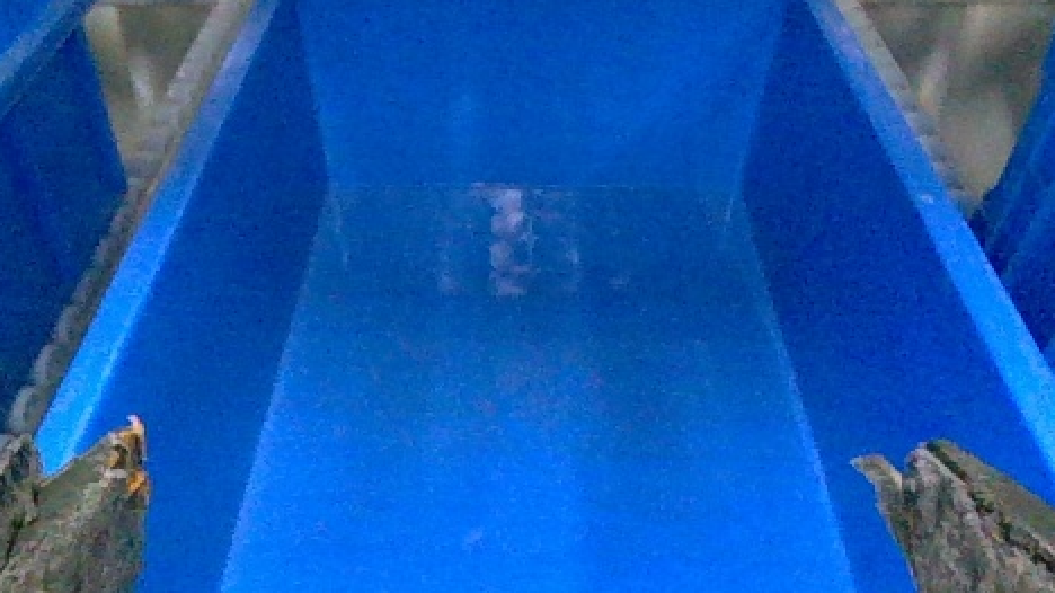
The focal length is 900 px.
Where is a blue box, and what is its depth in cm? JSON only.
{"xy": [530, 289], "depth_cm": 63.4}
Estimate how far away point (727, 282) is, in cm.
63.1
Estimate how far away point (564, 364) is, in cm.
57.9
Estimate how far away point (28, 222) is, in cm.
56.7
